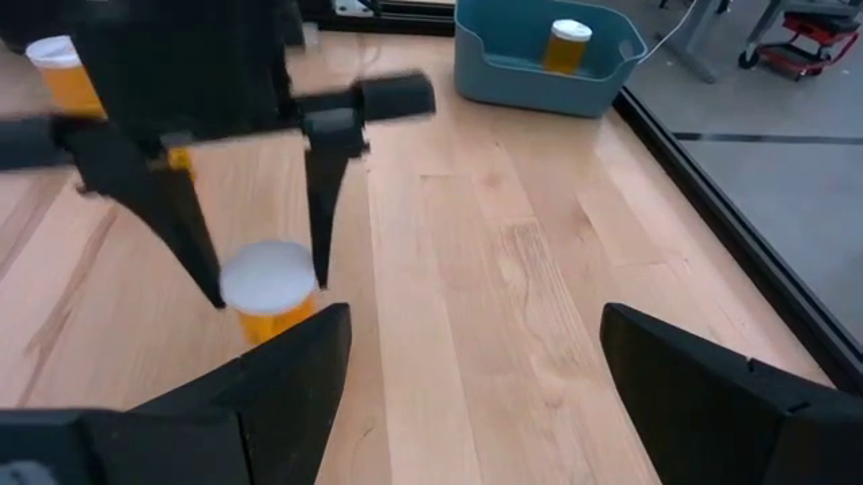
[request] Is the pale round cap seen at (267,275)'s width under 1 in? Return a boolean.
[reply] False
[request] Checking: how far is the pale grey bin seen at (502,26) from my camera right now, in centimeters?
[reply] 54.4 cm
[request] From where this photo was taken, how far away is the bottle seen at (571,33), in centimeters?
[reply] 48.4 cm
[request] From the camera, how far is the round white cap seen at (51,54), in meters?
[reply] 0.339 m
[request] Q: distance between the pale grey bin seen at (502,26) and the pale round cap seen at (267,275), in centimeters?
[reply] 47.0 cm
